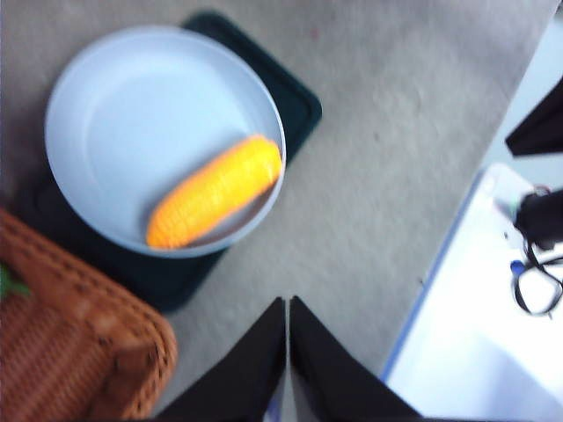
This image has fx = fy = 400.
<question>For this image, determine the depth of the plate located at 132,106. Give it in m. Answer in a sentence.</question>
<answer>The camera is separated from the plate located at 132,106 by 0.379 meters.</answer>
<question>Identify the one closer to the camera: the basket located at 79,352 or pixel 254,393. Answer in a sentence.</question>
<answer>Depth-wise, of the basket located at 79,352 and pixel 254,393, the nearer is pixel 254,393.</answer>
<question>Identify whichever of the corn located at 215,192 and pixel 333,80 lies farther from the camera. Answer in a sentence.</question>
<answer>Of the corn located at 215,192 and pixel 333,80, the camera is farther from pixel 333,80.</answer>
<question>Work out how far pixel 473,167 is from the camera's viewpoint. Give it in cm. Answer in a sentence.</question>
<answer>From where the picture was taken, pixel 473,167 is about 49.1 centimeters away.</answer>
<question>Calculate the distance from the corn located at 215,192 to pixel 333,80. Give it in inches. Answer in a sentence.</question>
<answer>The 3D distance between the corn located at 215,192 and pixel 333,80 comes to 8.3 inches.</answer>
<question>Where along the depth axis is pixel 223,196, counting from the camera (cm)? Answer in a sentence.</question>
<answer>Pixel 223,196 sits 34.5 centimeters from the camera.</answer>
